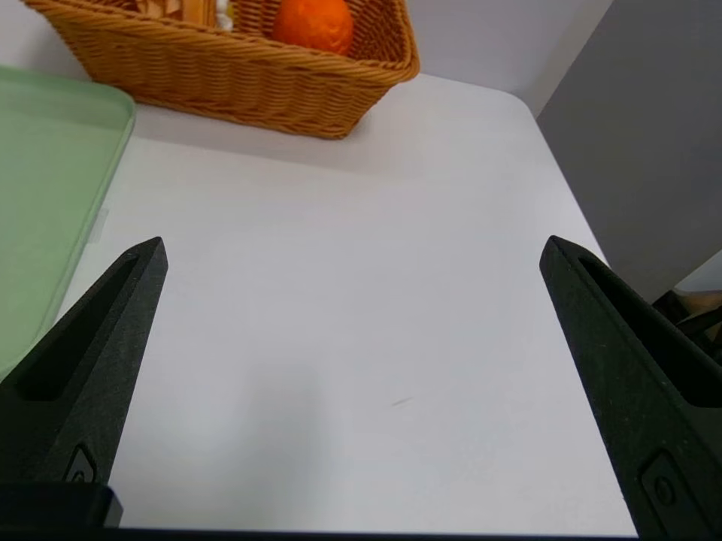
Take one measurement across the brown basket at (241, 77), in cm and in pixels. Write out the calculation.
Real size ≈ 25.6 cm
Edges: (86, 69), (418, 69)
Size in pixels = 418 − 86 = 332 px
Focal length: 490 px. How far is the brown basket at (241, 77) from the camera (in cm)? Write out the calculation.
Depth = focal length × real size / size in pixels = 490 × 25.6 / 332 = 37.8 cm
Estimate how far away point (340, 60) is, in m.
0.35
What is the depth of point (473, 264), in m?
0.37
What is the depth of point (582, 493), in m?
0.27
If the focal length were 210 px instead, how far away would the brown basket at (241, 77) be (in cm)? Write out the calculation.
Depth = focal length × real size / size in pixels = 210 × 25.6 / 332 = 16.2 cm
